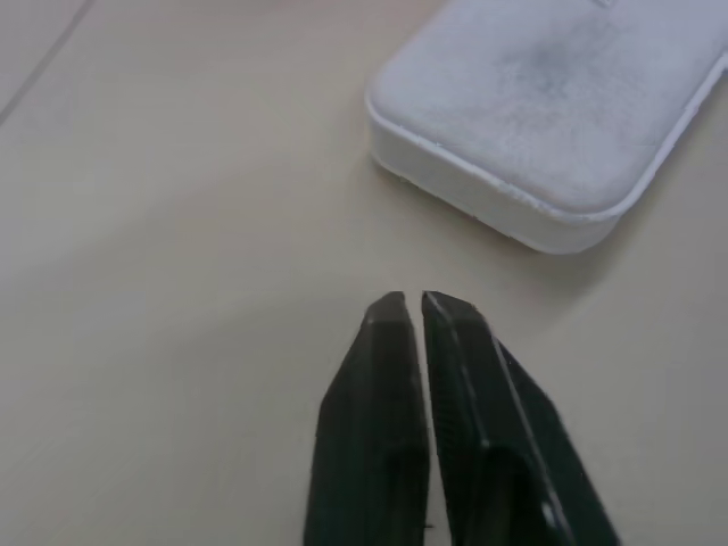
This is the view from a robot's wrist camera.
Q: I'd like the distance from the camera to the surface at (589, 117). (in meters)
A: 0.123 m
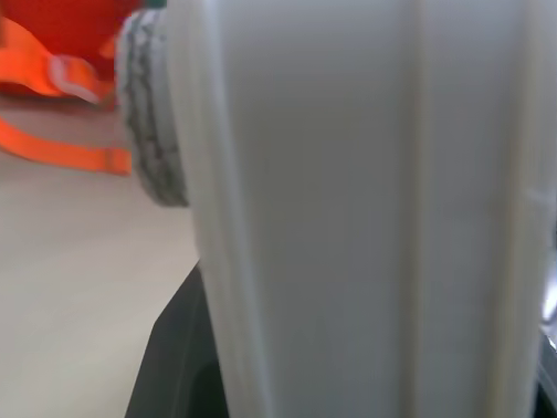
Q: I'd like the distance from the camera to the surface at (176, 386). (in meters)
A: 0.059 m
